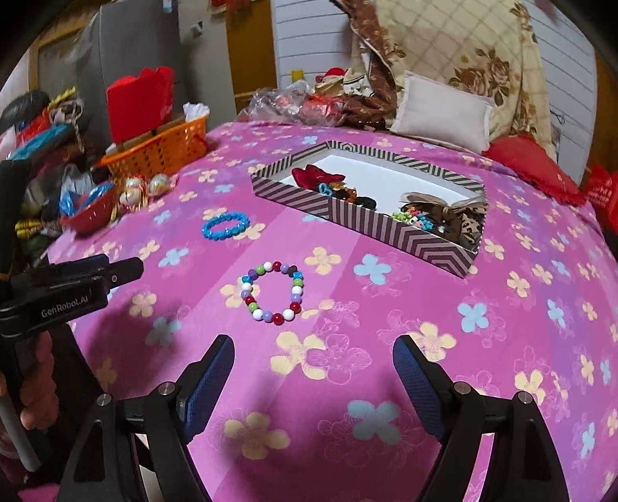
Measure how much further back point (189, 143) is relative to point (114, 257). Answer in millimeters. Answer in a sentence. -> The front-to-back separation from point (114, 257) back to point (189, 143) is 262 millimetres.
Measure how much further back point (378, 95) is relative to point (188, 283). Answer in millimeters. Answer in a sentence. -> The front-to-back separation from point (188, 283) back to point (378, 95) is 599 millimetres.
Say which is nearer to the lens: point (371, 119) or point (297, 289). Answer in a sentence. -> Depth-wise, of point (371, 119) and point (297, 289), the nearer is point (297, 289).
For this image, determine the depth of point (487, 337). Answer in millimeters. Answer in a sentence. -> In camera coordinates, point (487, 337) has a depth of 168 millimetres.
